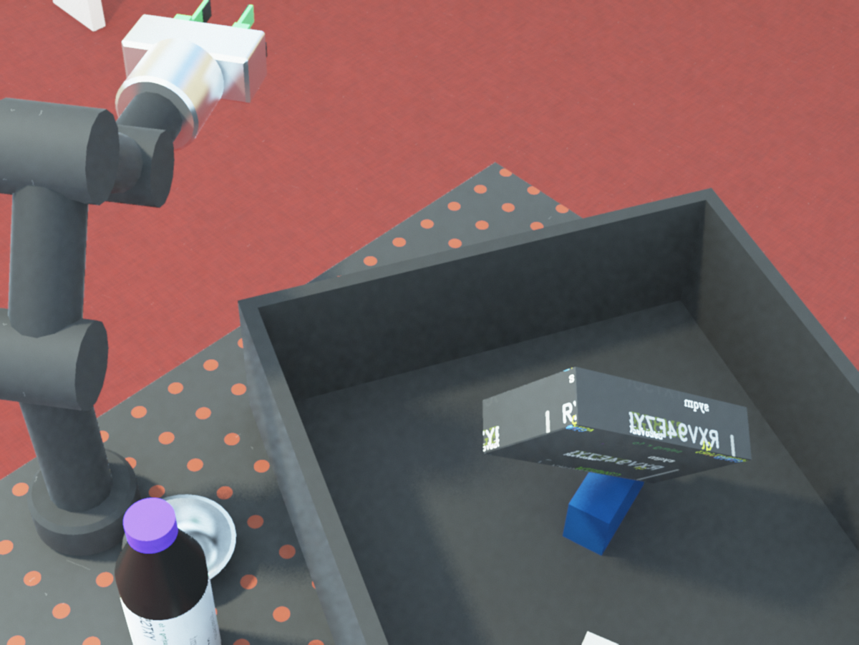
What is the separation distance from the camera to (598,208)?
102.73 inches

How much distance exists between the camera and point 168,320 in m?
2.351

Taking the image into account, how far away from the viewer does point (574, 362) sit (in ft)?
3.413

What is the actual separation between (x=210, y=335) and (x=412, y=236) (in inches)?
49.25

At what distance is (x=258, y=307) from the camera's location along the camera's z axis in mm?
911

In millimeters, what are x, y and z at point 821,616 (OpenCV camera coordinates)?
(279, 209, 882)

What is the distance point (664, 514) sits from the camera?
3.078ft

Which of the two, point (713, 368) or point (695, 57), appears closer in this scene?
point (713, 368)

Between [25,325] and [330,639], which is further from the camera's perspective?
[330,639]

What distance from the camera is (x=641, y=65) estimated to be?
2970 mm

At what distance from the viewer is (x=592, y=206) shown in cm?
261.4

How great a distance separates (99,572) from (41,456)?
10.5 cm

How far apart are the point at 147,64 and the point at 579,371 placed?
46.2 centimetres

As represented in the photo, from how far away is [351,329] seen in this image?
96.5 cm

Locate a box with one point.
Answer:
(614, 427)

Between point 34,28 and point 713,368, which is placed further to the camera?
point 34,28

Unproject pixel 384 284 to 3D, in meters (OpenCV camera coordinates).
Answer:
(-0.035, -0.029, 0.943)

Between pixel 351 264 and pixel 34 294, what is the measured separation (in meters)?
0.393
